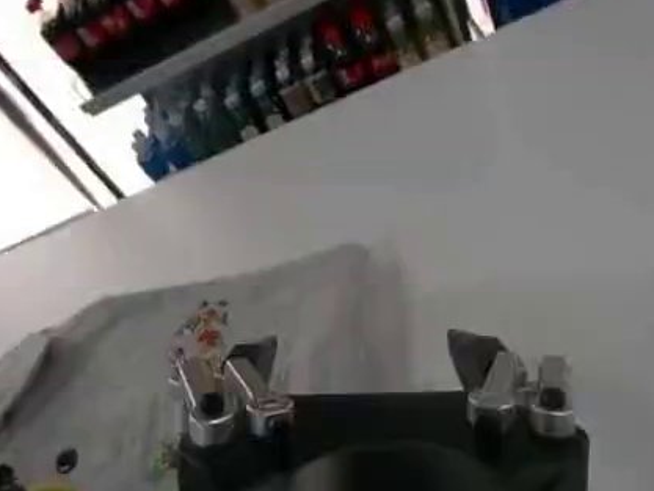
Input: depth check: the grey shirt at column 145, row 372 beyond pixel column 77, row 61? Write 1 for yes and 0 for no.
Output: 0
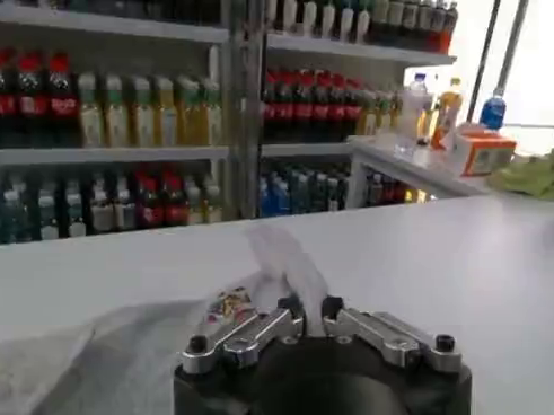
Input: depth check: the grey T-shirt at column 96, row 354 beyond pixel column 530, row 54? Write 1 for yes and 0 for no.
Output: 0
